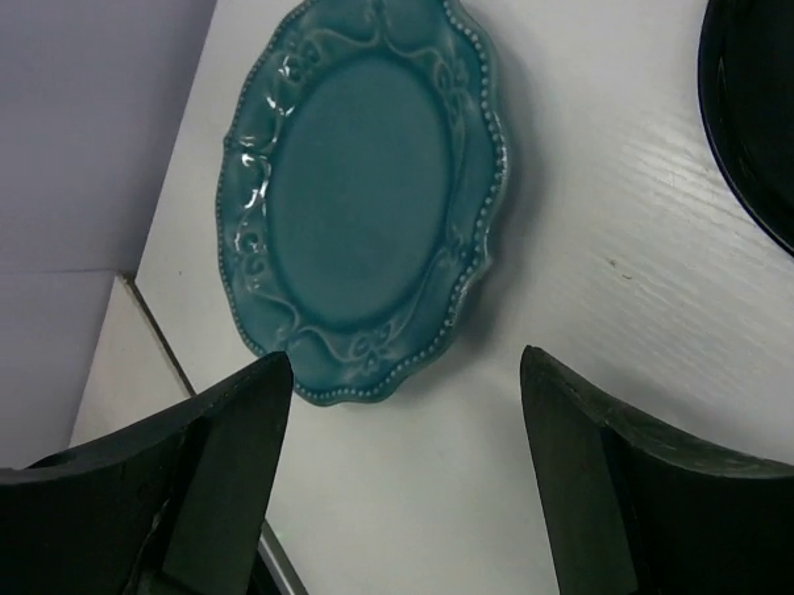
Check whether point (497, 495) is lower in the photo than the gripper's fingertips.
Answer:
Yes.
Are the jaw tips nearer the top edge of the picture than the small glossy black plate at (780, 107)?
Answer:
No.
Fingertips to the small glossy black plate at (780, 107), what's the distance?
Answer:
Something like 12.6 centimetres.
